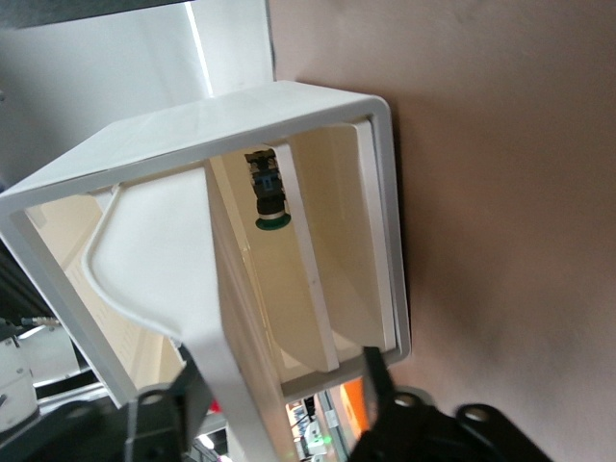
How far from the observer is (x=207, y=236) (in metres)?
0.189

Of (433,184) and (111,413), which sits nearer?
(111,413)

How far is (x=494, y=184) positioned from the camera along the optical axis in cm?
20.6

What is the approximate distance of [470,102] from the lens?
0.207 metres

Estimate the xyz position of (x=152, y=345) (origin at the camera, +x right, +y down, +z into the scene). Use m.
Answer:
(-0.188, 0.131, 0.441)

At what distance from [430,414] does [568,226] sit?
0.370 feet

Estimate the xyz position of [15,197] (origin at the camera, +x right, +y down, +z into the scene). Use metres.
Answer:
(-0.197, -0.025, 0.246)

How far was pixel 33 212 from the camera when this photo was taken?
0.897 feet

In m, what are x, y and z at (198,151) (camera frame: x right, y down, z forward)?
(-0.079, -0.059, 0.263)

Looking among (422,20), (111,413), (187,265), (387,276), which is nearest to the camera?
(111,413)

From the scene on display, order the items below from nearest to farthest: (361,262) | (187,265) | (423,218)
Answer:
(187,265), (423,218), (361,262)

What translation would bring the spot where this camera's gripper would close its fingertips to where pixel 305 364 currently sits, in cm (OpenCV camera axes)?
(0.4, 8.1, 24.9)

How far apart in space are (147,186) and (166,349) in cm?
29.4

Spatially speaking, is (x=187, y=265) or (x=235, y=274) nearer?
(x=187, y=265)

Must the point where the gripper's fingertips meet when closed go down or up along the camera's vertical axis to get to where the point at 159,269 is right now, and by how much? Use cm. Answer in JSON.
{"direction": "up", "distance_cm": 4.7}

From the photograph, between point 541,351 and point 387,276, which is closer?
point 541,351

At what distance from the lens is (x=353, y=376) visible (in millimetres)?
402

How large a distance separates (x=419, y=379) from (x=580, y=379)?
0.778ft

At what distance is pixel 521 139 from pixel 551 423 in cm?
16.1

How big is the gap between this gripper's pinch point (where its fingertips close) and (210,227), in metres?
0.086

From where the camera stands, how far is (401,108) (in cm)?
28.3

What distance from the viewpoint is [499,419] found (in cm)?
10.2

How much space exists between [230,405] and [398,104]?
9.47 inches

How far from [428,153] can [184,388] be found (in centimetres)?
21.7

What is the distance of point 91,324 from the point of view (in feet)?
1.018

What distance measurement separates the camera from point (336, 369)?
1.325 ft

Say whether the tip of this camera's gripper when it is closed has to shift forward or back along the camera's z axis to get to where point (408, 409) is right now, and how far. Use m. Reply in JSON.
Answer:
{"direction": "back", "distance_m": 0.054}
